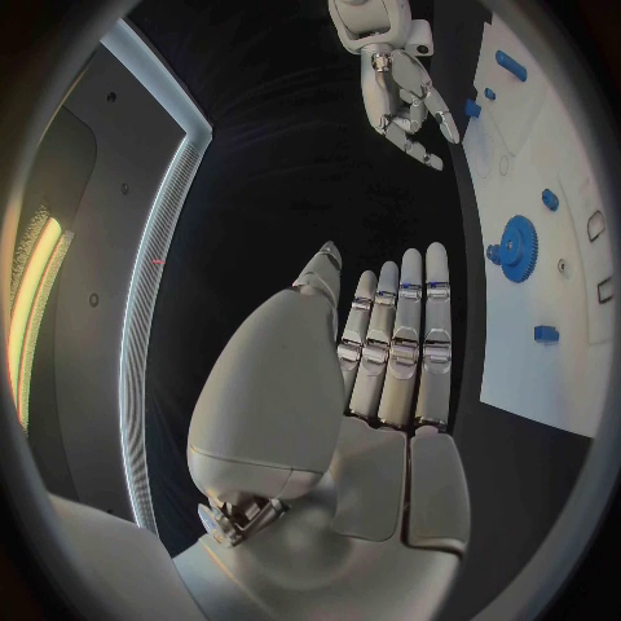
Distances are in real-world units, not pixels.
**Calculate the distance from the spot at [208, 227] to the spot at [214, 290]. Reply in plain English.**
From the spot at [208, 227] to the spot at [214, 290] it is 35.6 cm.

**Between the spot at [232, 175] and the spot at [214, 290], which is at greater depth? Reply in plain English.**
Given the spot at [232, 175] and the spot at [214, 290], the farther one from the lens is the spot at [232, 175].

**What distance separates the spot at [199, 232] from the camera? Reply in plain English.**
Relative to the camera, the spot at [199, 232] sits at a depth of 91.5 cm.

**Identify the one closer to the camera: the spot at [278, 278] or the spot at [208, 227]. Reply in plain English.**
When the spot at [278, 278] and the spot at [208, 227] are compared by distance to the camera, the closer is the spot at [278, 278].

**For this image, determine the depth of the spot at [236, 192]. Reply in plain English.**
The z-distance from the camera to the spot at [236, 192] is 87.8 cm.

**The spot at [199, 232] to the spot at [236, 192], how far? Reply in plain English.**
The direct distance between the spot at [199, 232] and the spot at [236, 192] works out to 29.9 cm.

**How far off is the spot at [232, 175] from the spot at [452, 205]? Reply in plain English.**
Straight-line distance, the spot at [452, 205] to the spot at [232, 175]: 117.9 cm.

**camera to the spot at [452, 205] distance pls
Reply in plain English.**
The depth at the spot at [452, 205] is 51.7 cm.

